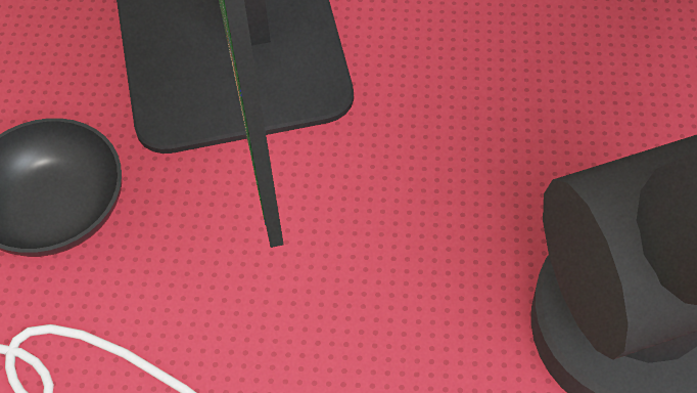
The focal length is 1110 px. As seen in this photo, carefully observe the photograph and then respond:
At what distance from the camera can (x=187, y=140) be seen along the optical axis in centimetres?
83.3

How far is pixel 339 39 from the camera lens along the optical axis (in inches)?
34.77

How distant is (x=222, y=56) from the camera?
87.5 centimetres

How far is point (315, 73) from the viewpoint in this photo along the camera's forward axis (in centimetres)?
86.4

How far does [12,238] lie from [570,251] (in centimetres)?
39.7

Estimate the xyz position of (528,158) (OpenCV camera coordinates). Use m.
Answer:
(0.135, -0.029, 0.827)

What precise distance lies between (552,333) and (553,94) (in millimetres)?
223

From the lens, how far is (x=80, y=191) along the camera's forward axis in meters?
0.819

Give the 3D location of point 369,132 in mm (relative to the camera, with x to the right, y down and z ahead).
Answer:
(16, -49, 844)

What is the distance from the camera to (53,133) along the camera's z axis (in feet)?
2.711

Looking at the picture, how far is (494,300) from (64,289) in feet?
0.984

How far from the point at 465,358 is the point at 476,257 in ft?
0.256

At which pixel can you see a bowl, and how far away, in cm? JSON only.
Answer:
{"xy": [42, 187], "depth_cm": 82.2}

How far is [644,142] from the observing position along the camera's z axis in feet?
2.727

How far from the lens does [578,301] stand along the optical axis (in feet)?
2.183
